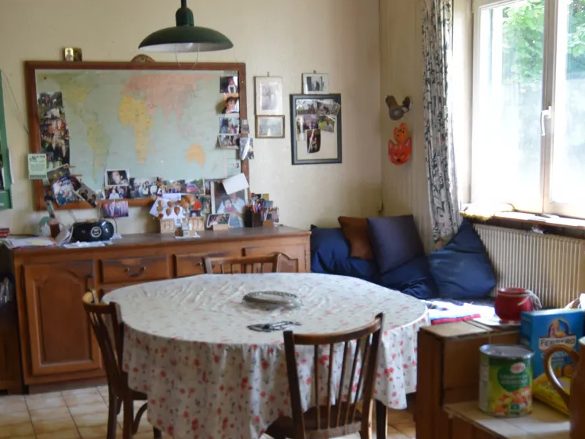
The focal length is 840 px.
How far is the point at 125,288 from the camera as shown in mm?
3813

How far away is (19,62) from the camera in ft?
16.2

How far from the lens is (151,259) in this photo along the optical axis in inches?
187

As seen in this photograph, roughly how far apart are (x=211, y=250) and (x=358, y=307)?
177cm

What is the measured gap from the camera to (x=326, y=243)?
5.36 m

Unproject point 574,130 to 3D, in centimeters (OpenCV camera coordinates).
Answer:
(145, -44, 442)

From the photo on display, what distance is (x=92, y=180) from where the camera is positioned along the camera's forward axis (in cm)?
509

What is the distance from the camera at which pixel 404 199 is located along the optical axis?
563 centimetres

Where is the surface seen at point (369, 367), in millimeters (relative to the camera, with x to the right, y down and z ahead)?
(254, 494, 2746)

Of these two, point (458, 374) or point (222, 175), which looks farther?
point (222, 175)

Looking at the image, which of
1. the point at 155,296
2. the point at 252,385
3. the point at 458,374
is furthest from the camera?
the point at 155,296

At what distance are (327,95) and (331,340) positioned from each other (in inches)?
130

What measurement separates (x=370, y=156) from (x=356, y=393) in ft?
10.5

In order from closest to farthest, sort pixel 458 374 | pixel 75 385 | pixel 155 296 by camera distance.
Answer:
1. pixel 458 374
2. pixel 155 296
3. pixel 75 385

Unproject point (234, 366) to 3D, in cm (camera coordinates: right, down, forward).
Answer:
(-19, 48, 270)

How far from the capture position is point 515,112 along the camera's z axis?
195 inches

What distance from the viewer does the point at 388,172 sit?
19.0 feet

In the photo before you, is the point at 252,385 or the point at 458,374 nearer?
the point at 458,374

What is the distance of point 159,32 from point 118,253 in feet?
4.88

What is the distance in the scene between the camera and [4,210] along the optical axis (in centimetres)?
493

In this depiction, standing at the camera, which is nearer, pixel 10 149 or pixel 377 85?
pixel 10 149

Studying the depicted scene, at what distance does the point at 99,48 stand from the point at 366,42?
1.77 m

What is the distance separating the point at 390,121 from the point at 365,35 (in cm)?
59
